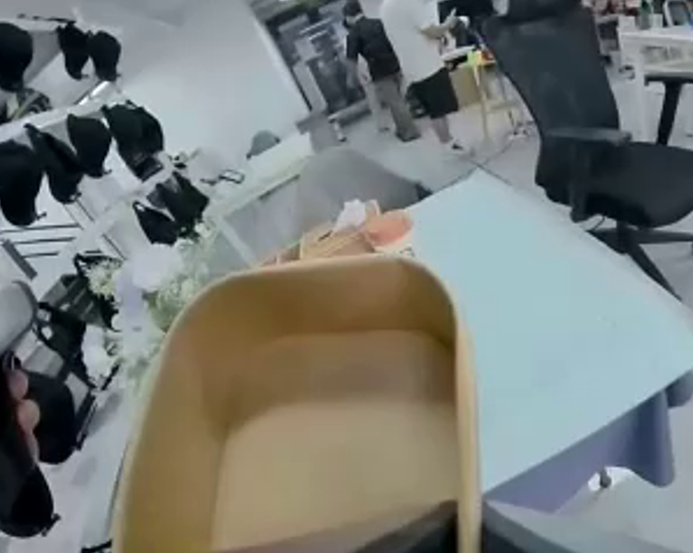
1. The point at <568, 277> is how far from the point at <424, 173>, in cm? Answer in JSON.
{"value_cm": 279.4}
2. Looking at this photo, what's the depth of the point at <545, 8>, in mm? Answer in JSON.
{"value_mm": 929}
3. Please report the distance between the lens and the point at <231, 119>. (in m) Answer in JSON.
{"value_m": 5.343}
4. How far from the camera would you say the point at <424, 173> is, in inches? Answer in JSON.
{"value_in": 120.6}
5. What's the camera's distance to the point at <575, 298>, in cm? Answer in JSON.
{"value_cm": 41.1}
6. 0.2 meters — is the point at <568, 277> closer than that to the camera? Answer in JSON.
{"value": false}
